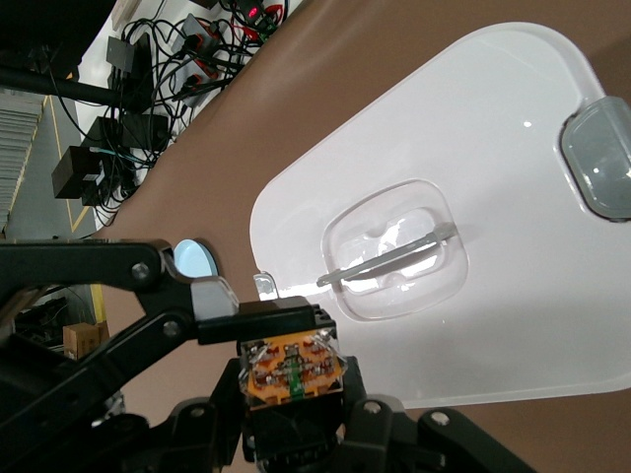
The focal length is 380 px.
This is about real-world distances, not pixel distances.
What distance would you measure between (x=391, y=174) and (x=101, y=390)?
24.0cm

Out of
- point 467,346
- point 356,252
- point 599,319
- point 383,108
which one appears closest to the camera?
point 599,319

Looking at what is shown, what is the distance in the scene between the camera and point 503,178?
0.787 feet

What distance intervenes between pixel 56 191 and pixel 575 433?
54.15 inches

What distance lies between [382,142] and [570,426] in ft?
1.052

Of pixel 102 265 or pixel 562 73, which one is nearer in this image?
pixel 102 265

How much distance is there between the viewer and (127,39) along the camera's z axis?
3.278 ft

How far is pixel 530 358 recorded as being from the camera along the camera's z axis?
9.28 inches

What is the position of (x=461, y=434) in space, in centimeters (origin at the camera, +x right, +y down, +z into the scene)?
(3.8, 5.2, 10.1)

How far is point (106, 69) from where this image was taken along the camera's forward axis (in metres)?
1.099

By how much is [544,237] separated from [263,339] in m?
0.185

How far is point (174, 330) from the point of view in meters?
0.122

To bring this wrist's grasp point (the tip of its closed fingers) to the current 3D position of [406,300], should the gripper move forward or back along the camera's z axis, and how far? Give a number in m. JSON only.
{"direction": "forward", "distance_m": 0.133}

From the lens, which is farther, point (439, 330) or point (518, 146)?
point (439, 330)

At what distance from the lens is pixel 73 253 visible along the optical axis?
0.116m

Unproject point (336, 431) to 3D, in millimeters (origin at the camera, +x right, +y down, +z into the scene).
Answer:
(6, 66, 129)

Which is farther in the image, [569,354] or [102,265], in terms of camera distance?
[569,354]

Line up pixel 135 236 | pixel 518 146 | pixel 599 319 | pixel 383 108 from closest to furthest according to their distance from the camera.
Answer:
1. pixel 599 319
2. pixel 518 146
3. pixel 383 108
4. pixel 135 236

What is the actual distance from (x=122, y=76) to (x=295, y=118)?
2.089 ft

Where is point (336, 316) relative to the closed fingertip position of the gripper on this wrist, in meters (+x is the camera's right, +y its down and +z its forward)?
(0.028, 0.011, 0.179)

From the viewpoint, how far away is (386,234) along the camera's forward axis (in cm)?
30.5

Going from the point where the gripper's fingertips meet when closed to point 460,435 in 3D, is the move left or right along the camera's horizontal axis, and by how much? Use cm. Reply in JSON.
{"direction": "right", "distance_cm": 4.9}

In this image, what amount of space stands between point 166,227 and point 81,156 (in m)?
0.414

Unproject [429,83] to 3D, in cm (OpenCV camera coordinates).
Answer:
(7.9, -11.0, 26.9)

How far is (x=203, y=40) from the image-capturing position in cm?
72.0

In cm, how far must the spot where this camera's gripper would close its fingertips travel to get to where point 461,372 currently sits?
15.7

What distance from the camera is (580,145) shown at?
0.209 m
